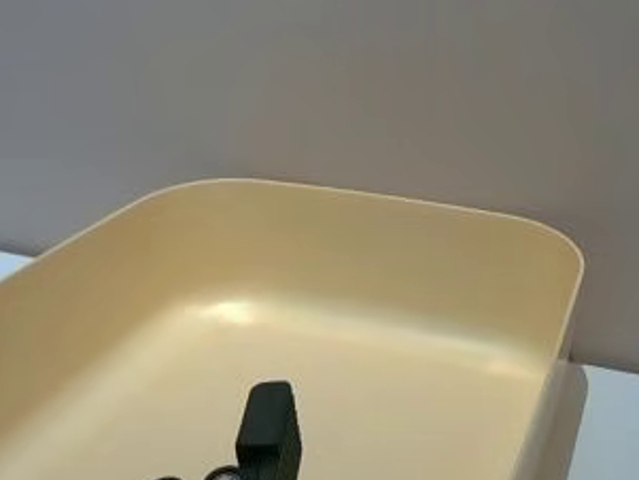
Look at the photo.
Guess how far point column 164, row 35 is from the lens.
Looks like 46.8cm.
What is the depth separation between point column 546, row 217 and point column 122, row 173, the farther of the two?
Estimated 10.9cm.
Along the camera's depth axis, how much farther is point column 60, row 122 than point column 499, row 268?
Just about 9.9cm.
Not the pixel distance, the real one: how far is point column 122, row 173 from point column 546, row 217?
approx 25.9cm
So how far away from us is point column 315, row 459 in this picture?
Estimated at 38.8cm.
